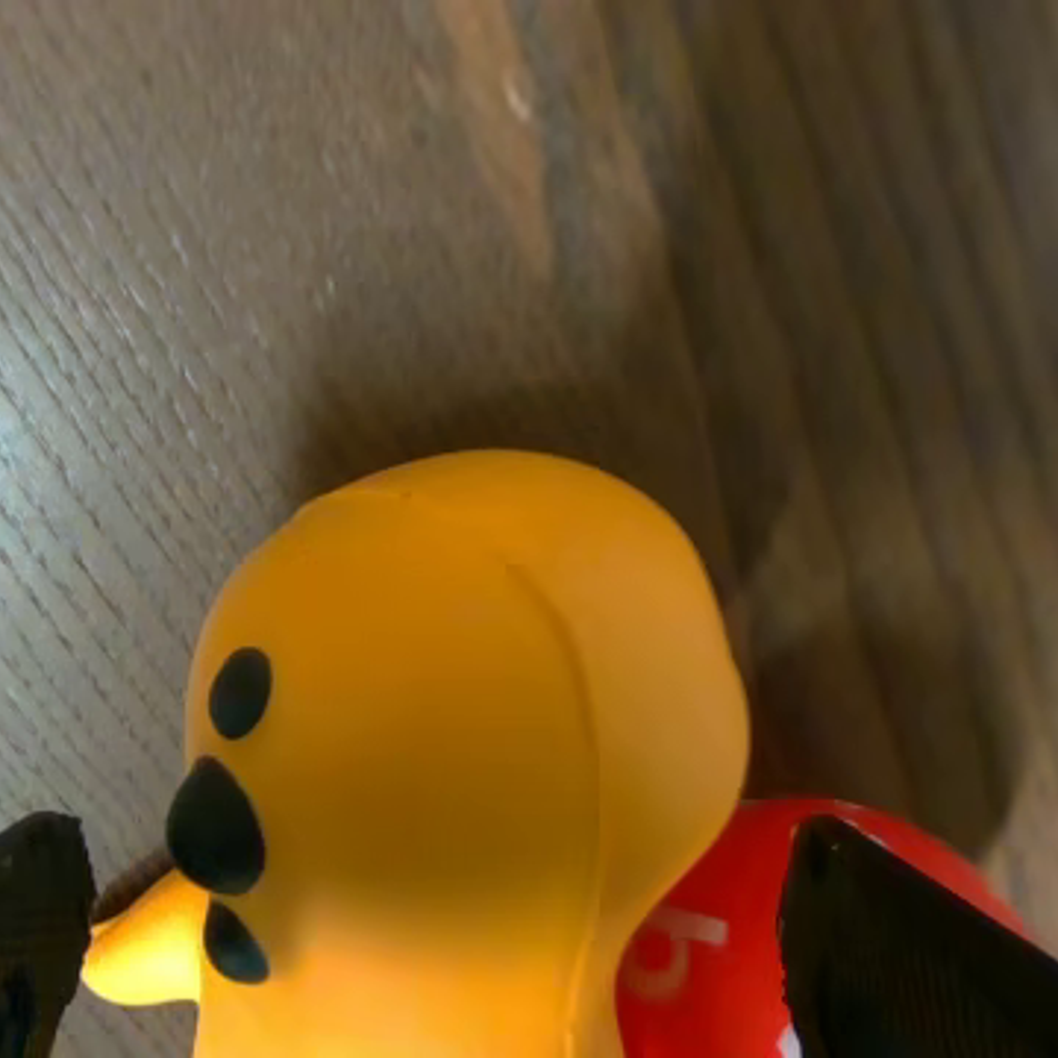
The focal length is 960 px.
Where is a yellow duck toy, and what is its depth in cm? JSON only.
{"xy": [465, 733], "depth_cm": 8.9}
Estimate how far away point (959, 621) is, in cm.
16.6
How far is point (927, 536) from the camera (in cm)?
16.1
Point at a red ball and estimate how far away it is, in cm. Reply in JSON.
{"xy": [700, 968], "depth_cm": 12.3}
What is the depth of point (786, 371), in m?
0.151
